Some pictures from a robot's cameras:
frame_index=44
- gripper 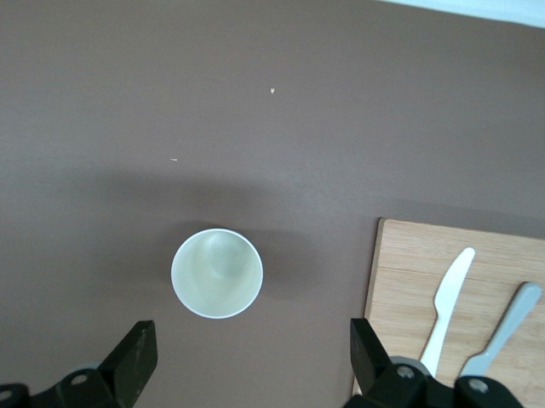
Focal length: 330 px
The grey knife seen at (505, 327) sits 35.3 centimetres from the camera.
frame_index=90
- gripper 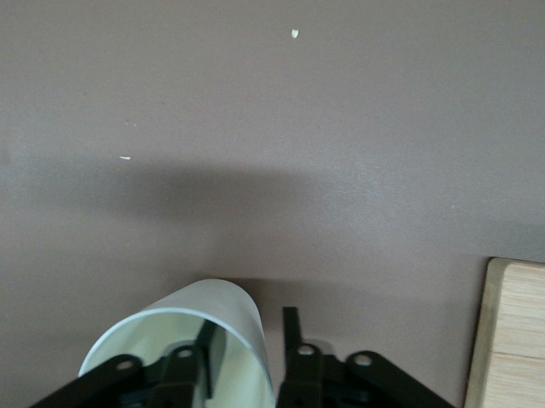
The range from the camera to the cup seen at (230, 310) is 14.2 centimetres.
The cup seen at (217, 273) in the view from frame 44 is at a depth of 35.4 centimetres.
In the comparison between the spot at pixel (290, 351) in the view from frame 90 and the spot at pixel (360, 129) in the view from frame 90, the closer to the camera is the spot at pixel (290, 351) in the view from frame 90.
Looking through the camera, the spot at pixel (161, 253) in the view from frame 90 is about 20.3 centimetres away.
